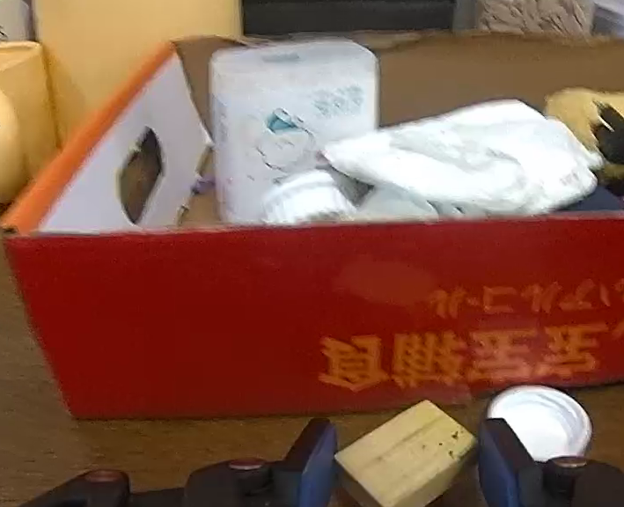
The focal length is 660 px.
the surface at (273, 286) depth (from camera): 17.3 cm
the surface at (278, 146) depth (from camera): 25.0 cm
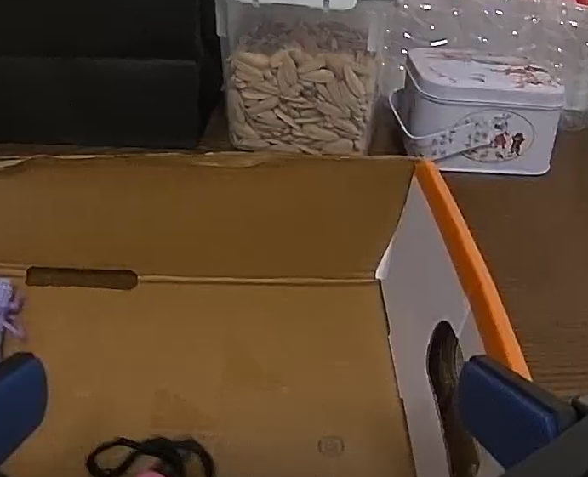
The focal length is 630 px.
the surface at (413, 147) depth (from camera): 41.9 cm
the surface at (230, 373) depth (from camera): 26.3 cm
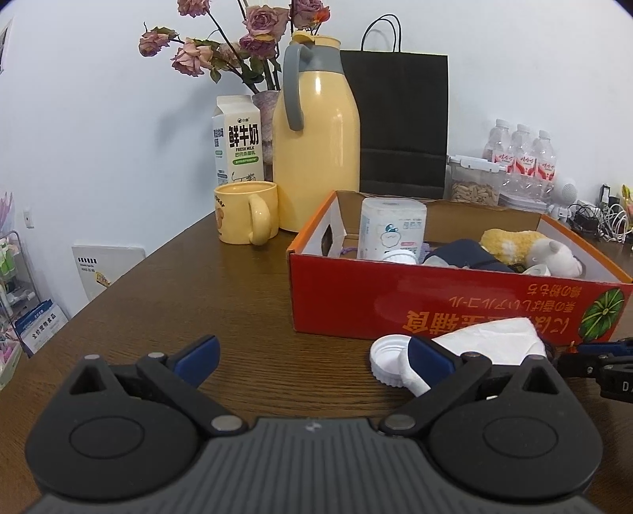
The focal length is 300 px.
the surface at (178, 218) depth (from camera): 76.7 cm
the surface at (372, 93) depth (from camera): 48.0 cm
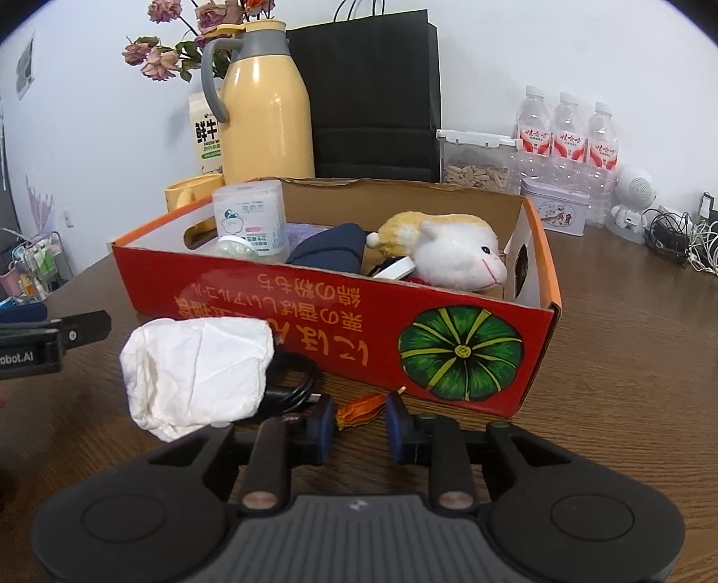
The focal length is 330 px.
the surface at (374, 126) depth (from camera): 45.5 cm
the surface at (392, 282) depth (from camera): 14.3 cm
